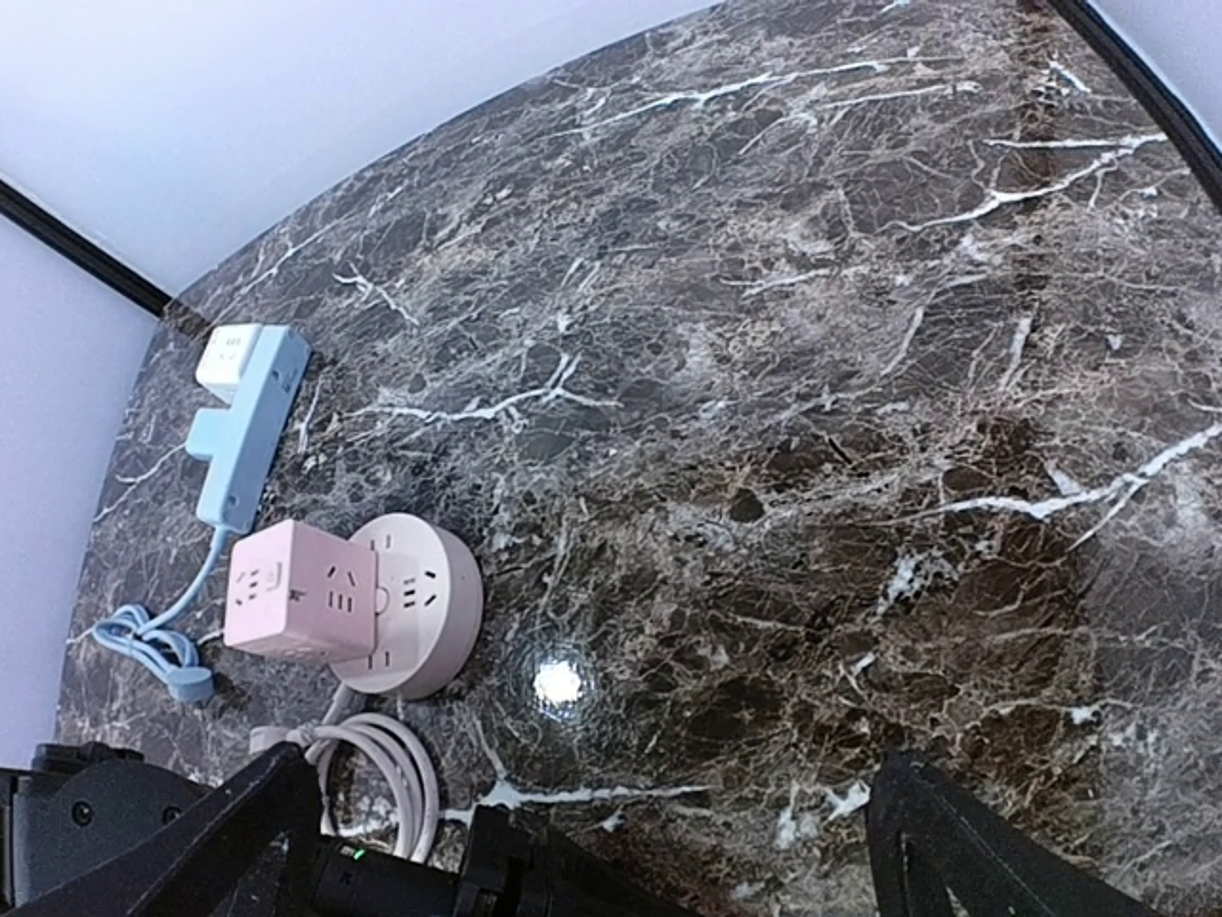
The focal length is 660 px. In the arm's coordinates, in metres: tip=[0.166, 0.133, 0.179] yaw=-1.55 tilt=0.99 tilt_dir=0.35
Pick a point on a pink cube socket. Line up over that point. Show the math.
Pink cube socket: pixel (287, 589)
Spot straight below the gripper: (792, 768)
Error right in the image ≈ -0.205 m
Error up in the image ≈ 0.078 m
Image right, in the arm's axes = (cos(yaw), sin(yaw)) = (cos(-1.55), sin(-1.55)) = (0.021, -1.000)
Image up, in the arm's axes = (-sin(yaw), cos(yaw)) = (1.000, 0.021)
Move = error right · image right + error up · image up = -0.205 · (0.021, -1.000) + 0.078 · (1.000, 0.021) = (0.074, 0.207) m
Goal = tip + move = (0.166, 0.133) + (0.074, 0.207) = (0.240, 0.340) m
Length of the move = √(0.074² + 0.207²) = 0.220 m
Lined up already (within 0.02 m)? 0.220 ≥ 0.02, so no
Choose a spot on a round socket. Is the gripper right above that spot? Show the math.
Round socket: pixel (411, 608)
Spot straight below the gripper: (792, 768)
Error right in the image ≈ -0.177 m
Error up in the image ≈ 0.082 m
Image right, in the arm's axes = (cos(yaw), sin(yaw)) = (cos(-1.55), sin(-1.55)) = (0.021, -1.000)
Image up, in the arm's axes = (-sin(yaw), cos(yaw)) = (1.000, 0.021)
Move = error right · image right + error up · image up = -0.177 · (0.021, -1.000) + 0.082 · (1.000, 0.021) = (0.078, 0.179) m
Goal = tip + move = (0.166, 0.133) + (0.078, 0.179) = (0.244, 0.312) m
Length of the move = √(0.078² + 0.179²) = 0.195 m
Lined up (within 0.02 m)? 0.195 ≥ 0.02, so no
